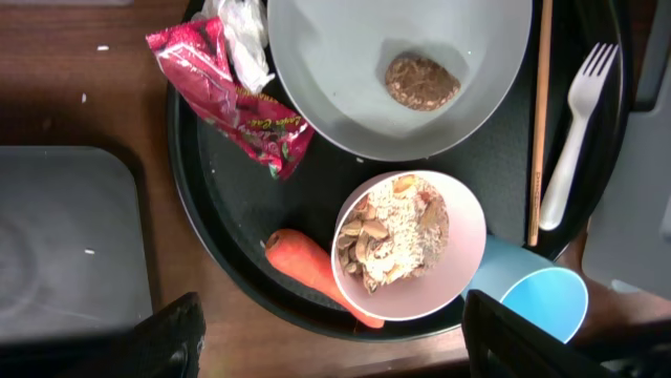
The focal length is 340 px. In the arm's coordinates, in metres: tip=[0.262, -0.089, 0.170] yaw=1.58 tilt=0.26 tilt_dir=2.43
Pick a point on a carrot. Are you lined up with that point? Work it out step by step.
Carrot: pixel (295, 255)
Spot straight below the gripper: (296, 172)
Error right in the picture ≈ -0.003 m
Error up in the picture ≈ -0.054 m
Picture right, in the arm's axes = (cos(yaw), sin(yaw)) = (cos(1.58), sin(1.58)) = (-0.009, 1.000)
Picture up, in the arm's axes = (-sin(yaw), cos(yaw)) = (-1.000, -0.009)
Move = error right * picture right + error up * picture up = -0.003 * (-0.009, 1.000) + (-0.054) * (-1.000, -0.009) = (0.054, -0.003) m
Goal = tip + move = (0.262, -0.089) + (0.054, -0.003) = (0.316, -0.092) m
Length of the move = sqrt(0.054^2 + (-0.003)^2) = 0.054 m
Lined up (within 0.02 m)? 0.054 >= 0.02, so no
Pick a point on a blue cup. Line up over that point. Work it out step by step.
Blue cup: pixel (537, 288)
Spot straight below the gripper: (296, 172)
Error right in the picture ≈ 0.194 m
Error up in the picture ≈ -0.093 m
Picture right, in the arm's axes = (cos(yaw), sin(yaw)) = (cos(1.58), sin(1.58)) = (-0.009, 1.000)
Picture up, in the arm's axes = (-sin(yaw), cos(yaw)) = (-1.000, -0.009)
Move = error right * picture right + error up * picture up = 0.194 * (-0.009, 1.000) + (-0.093) * (-1.000, -0.009) = (0.091, 0.195) m
Goal = tip + move = (0.262, -0.089) + (0.091, 0.195) = (0.353, 0.106) m
Length of the move = sqrt(0.091^2 + 0.195^2) = 0.215 m
Lined up to begin with (within 0.02 m)? 0.215 >= 0.02, so no
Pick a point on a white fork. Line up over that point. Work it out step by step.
White fork: pixel (590, 78)
Spot straight below the gripper: (296, 172)
Error right in the picture ≈ 0.243 m
Error up in the picture ≈ 0.076 m
Picture right, in the arm's axes = (cos(yaw), sin(yaw)) = (cos(1.58), sin(1.58)) = (-0.009, 1.000)
Picture up, in the arm's axes = (-sin(yaw), cos(yaw)) = (-1.000, -0.009)
Move = error right * picture right + error up * picture up = 0.243 * (-0.009, 1.000) + 0.076 * (-1.000, -0.009) = (-0.078, 0.242) m
Goal = tip + move = (0.262, -0.089) + (-0.078, 0.242) = (0.184, 0.153) m
Length of the move = sqrt((-0.078)^2 + 0.242^2) = 0.254 m
Lined up to begin with (within 0.02 m)? 0.254 >= 0.02, so no
